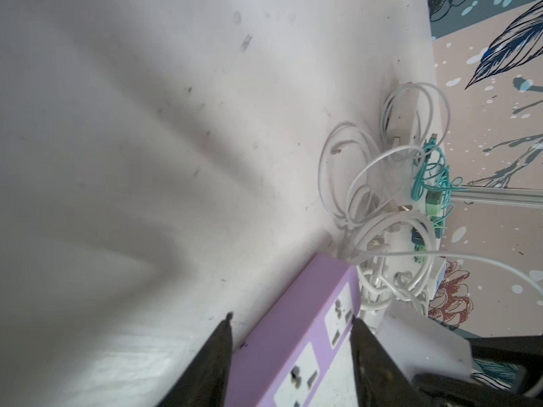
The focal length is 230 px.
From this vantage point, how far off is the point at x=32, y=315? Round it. Roughly 0.08 meters from the viewpoint.
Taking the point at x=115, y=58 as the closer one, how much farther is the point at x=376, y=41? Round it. Around 0.15 meters deeper.
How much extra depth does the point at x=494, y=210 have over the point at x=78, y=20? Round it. I'd say 0.63 meters.
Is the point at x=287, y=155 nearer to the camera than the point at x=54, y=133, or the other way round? The point at x=54, y=133 sits closer.
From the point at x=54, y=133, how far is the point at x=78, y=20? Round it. Somewhere around 0.04 meters.
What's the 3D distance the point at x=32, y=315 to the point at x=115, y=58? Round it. I get 0.08 meters.
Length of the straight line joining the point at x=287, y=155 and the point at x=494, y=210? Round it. It comes to 0.92 meters.
